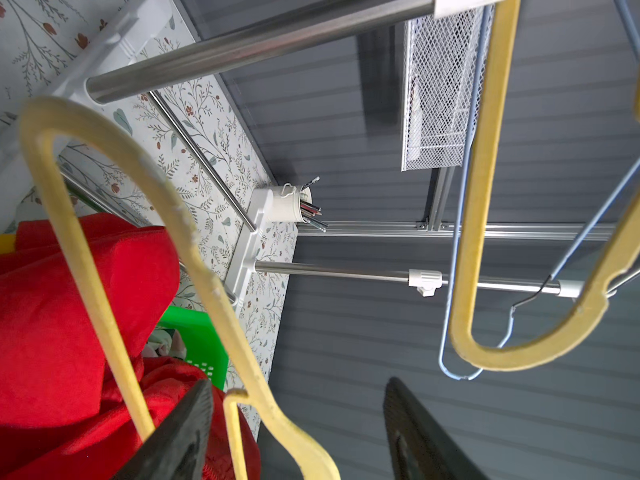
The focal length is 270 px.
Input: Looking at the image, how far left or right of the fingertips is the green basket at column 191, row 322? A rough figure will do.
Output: left by 135 millimetres
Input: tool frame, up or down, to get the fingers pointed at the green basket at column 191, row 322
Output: down
